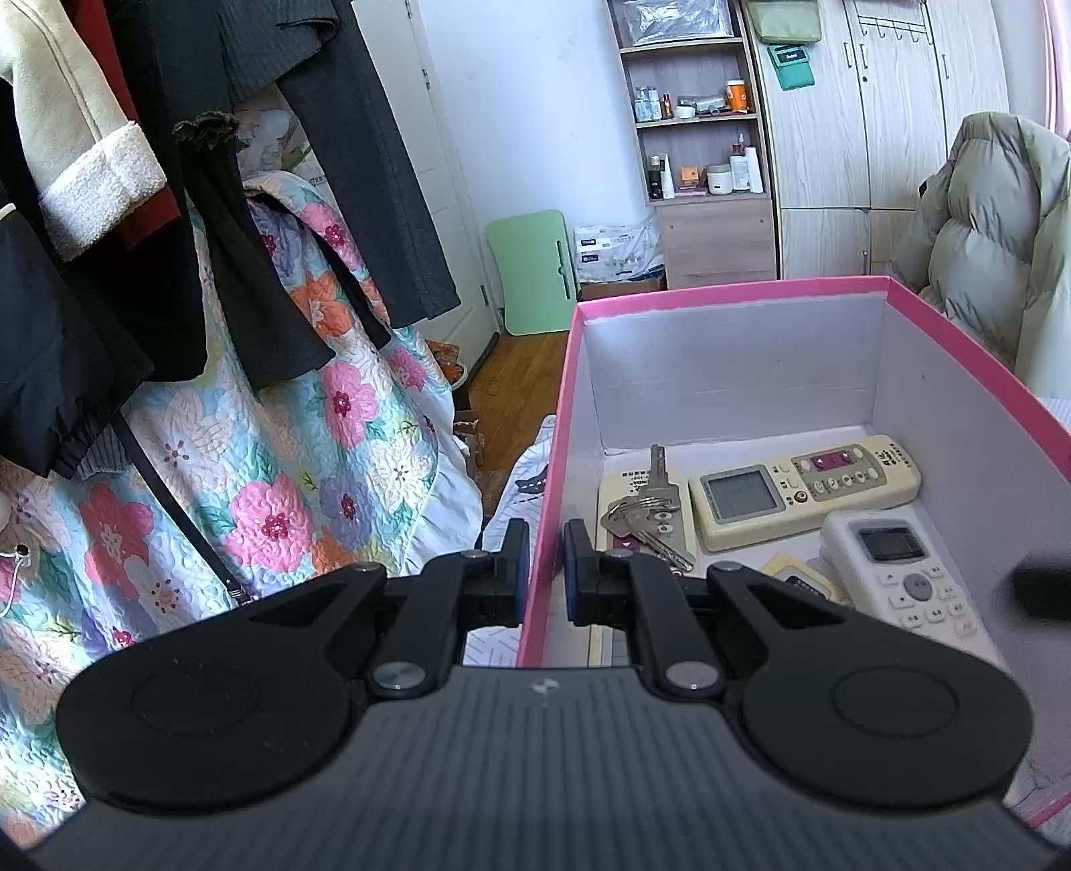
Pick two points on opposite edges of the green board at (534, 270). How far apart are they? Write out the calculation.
Real size: about 57.6 cm
Edges: (523, 215), (547, 331)
Size in pixels = sqrt((547 - 523)^2 + (331 - 215)^2) = 118 px
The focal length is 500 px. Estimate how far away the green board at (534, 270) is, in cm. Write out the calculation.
Distance = focal length * real size / size in pixels = 500 * 57.6 / 118 = 244.1 cm
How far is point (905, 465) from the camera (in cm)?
23.7
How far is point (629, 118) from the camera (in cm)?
174.1
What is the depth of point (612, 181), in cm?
197.0
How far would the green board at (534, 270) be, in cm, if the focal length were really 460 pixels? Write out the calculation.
Distance = focal length * real size / size in pixels = 460 * 57.6 / 118 = 224.5 cm
